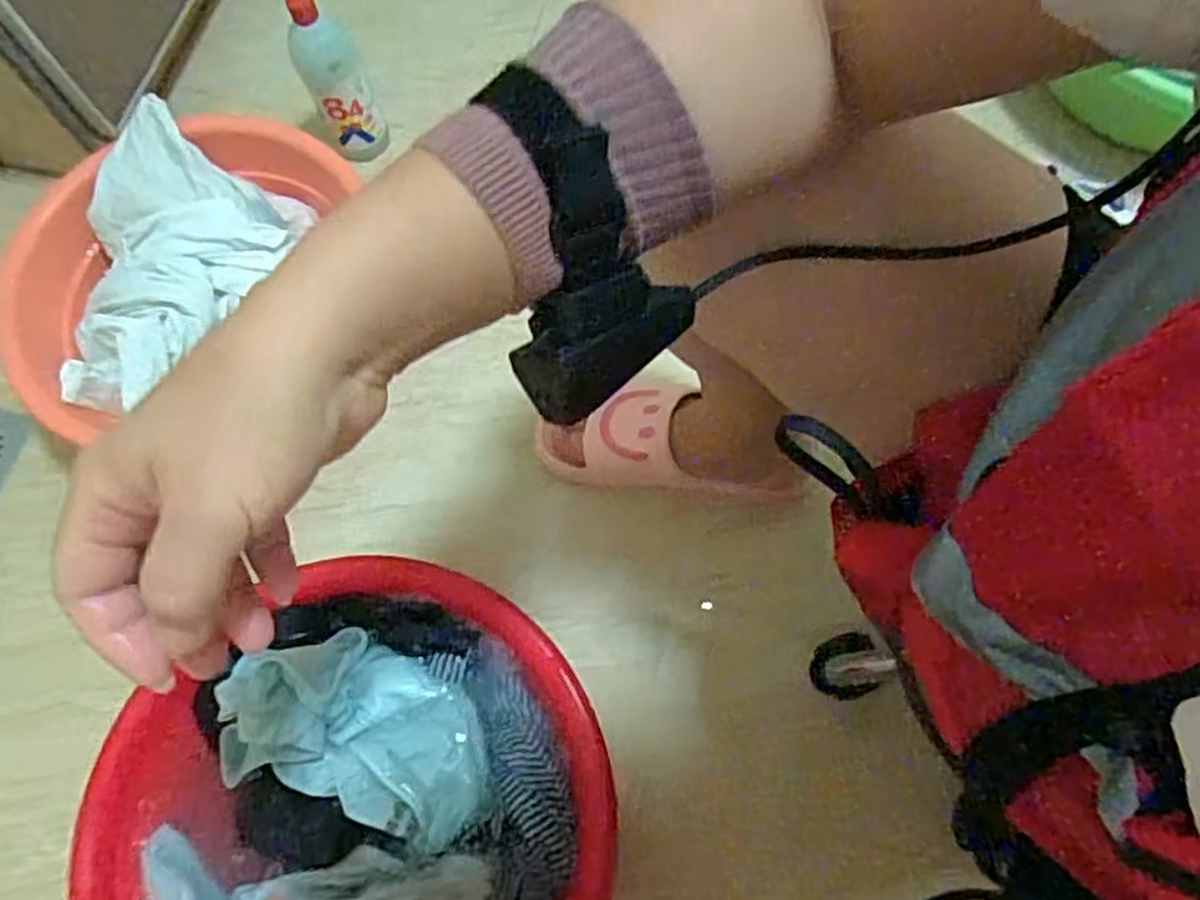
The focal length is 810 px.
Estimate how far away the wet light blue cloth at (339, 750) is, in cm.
58.2
